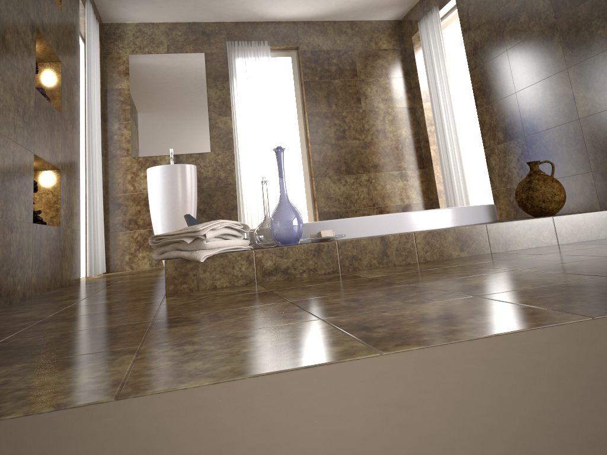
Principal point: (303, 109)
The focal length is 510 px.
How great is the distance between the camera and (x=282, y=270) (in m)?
1.98

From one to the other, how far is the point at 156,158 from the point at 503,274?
166 inches

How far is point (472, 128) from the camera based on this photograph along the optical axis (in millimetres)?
5477

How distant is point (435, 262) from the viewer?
203cm

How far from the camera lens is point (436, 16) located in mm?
5169

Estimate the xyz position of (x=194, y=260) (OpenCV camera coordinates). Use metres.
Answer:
(-0.40, 0.55, 1.88)

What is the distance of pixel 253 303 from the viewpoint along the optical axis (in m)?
1.36

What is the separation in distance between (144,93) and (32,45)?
8.23ft

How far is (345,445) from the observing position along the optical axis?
1.34 feet

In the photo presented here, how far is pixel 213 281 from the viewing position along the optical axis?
191 cm

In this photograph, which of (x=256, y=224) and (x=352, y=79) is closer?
(x=256, y=224)

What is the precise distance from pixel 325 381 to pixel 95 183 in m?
3.88

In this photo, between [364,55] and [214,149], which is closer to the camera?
[214,149]

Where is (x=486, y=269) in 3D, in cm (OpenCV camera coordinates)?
(56, 49, 155)

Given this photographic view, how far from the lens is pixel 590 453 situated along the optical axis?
35 centimetres

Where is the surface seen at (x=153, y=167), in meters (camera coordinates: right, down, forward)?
(-1.37, 0.53, 4.69)

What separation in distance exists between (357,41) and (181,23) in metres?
1.98

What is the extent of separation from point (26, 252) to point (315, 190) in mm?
3248

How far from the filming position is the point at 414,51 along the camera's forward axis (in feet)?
19.0

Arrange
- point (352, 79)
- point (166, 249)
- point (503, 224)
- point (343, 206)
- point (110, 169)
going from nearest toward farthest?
point (166, 249), point (503, 224), point (110, 169), point (343, 206), point (352, 79)

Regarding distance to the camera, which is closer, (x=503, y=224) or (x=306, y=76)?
(x=503, y=224)

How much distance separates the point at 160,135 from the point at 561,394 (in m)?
4.97

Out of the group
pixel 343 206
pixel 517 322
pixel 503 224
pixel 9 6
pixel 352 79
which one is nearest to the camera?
pixel 517 322
